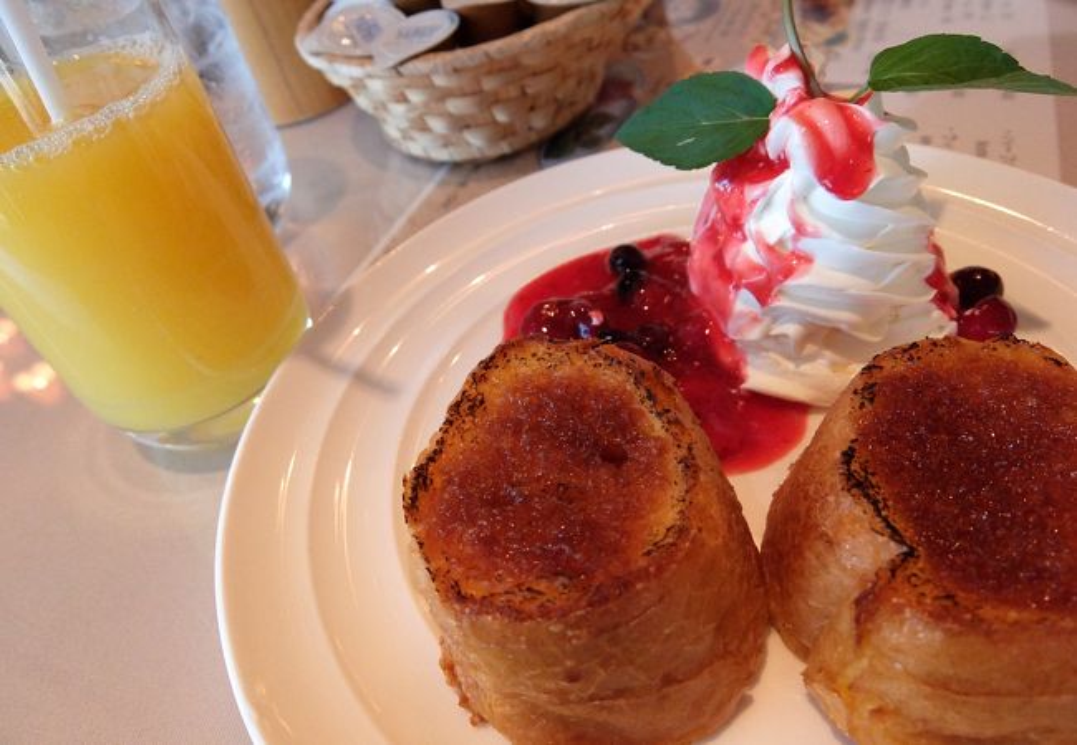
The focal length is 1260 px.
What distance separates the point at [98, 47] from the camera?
29.8 centimeters
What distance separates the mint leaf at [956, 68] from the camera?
27.0 centimeters
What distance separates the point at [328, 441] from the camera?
30.3 centimeters
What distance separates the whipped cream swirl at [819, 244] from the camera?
29.1 centimeters
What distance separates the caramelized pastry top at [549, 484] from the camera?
24.4 centimeters
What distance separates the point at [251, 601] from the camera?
26.8 centimeters
